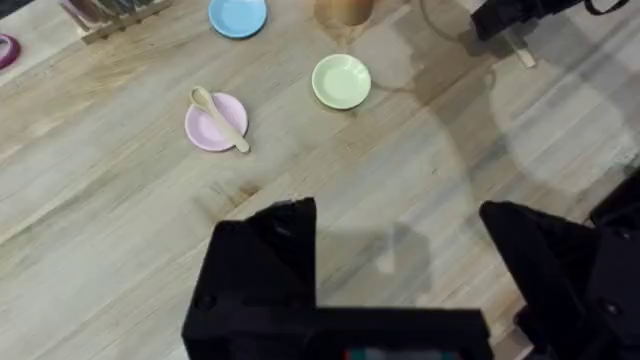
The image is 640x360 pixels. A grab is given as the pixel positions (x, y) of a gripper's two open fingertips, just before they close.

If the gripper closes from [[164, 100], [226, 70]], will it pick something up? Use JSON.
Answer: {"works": false, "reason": "slips"}

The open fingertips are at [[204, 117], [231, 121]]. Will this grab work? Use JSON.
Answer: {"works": false, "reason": "slips"}

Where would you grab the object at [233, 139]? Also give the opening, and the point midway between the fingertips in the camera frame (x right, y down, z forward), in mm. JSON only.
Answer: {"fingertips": [[185, 139], [247, 107]], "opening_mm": 90, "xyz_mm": [-130, -78, 475]}

